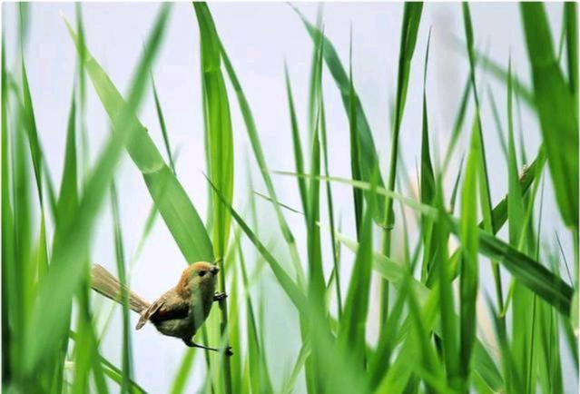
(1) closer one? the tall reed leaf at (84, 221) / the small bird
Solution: The tall reed leaf
